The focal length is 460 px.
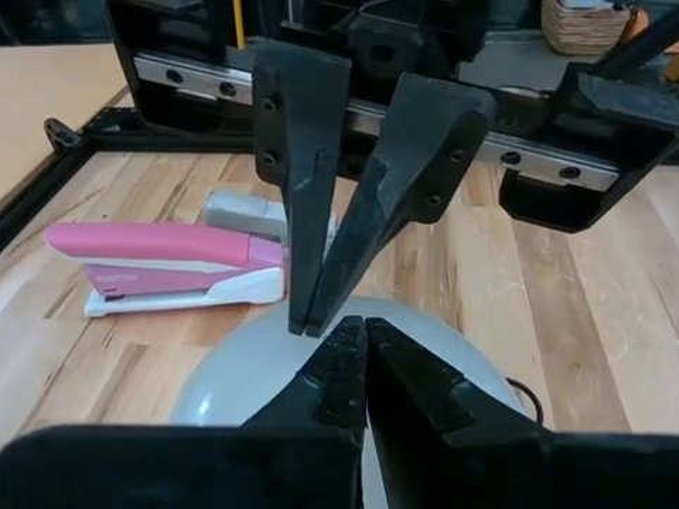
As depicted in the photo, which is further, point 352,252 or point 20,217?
point 20,217

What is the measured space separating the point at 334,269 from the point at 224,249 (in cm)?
22.1

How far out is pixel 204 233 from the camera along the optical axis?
328 millimetres

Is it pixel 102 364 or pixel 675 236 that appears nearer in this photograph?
pixel 102 364

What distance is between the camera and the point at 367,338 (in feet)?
0.301

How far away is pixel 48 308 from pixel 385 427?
37.3 centimetres

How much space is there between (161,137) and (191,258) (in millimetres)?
267

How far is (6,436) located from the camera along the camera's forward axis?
0.280m

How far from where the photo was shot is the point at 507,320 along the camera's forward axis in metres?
0.340

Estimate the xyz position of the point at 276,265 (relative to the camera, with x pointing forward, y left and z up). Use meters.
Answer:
(0.340, 0.048, -0.008)

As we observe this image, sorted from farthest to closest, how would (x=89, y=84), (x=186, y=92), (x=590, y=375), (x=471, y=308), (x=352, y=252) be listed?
(x=89, y=84)
(x=471, y=308)
(x=590, y=375)
(x=186, y=92)
(x=352, y=252)

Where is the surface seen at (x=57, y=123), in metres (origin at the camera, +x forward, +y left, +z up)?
(0.523, 0.338, 0.157)

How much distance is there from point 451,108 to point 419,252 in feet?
0.858

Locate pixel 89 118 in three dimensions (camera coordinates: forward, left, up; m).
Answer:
(0.614, 0.349, 0.191)

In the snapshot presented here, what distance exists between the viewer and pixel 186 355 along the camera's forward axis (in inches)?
12.75

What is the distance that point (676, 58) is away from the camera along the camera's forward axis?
1139 millimetres

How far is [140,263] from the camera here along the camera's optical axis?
1.043ft

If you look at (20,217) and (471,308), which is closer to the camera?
(471,308)

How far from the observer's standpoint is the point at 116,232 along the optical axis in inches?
12.31

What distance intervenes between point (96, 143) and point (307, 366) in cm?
56.2

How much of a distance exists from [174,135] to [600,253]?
1.482 ft

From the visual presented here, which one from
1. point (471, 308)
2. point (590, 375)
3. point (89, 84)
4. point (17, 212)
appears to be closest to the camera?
point (590, 375)

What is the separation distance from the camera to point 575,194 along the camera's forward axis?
174 mm
